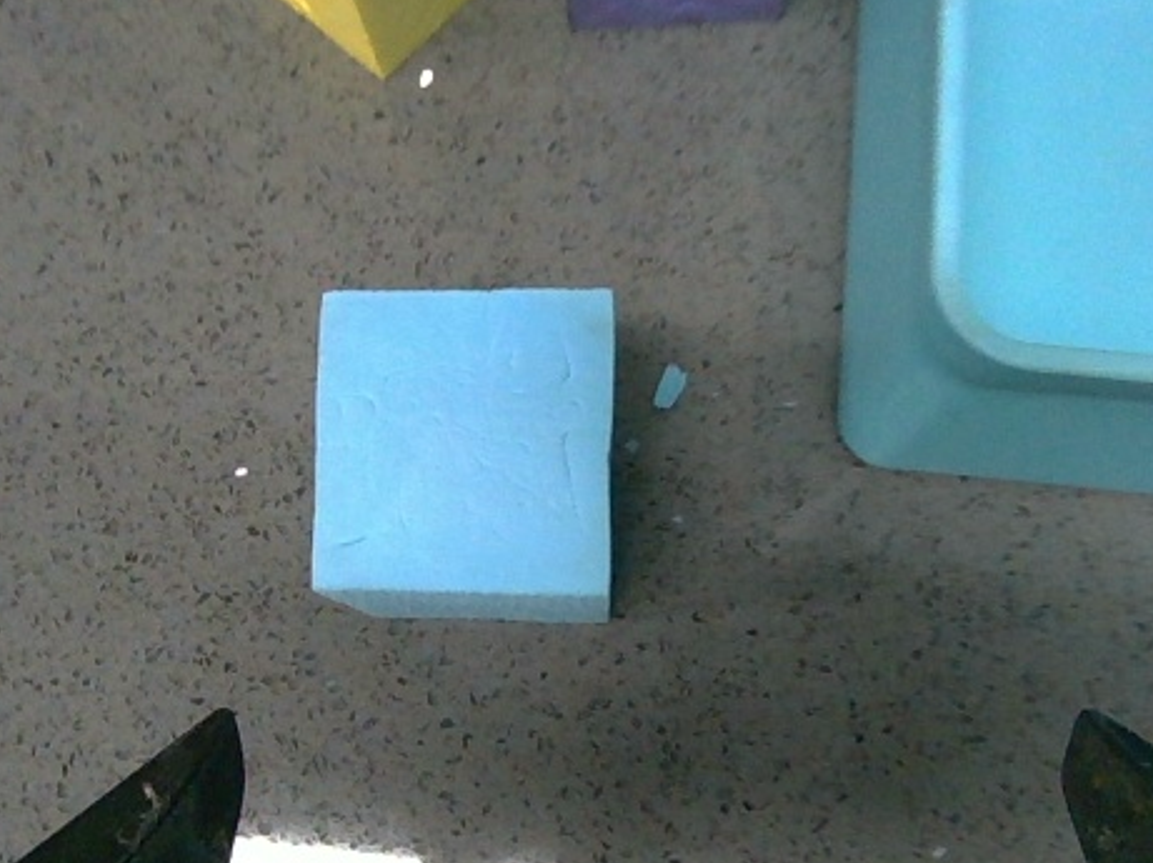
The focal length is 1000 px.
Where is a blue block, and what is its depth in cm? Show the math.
Position in the image: (466, 401)
Edge pixels: (318, 450), (608, 457)
Size in pixels = √((608 − 318)² + (457 − 450)²) = 290 px
Physical size ≈ 5.5 cm
Distance from the camera = focal length × physical size ÷ size in pixels = 1000 × 5.5 ÷ 290 = 19.0 cm
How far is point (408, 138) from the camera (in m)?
0.262
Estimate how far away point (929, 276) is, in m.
0.150
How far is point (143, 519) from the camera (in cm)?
24.6
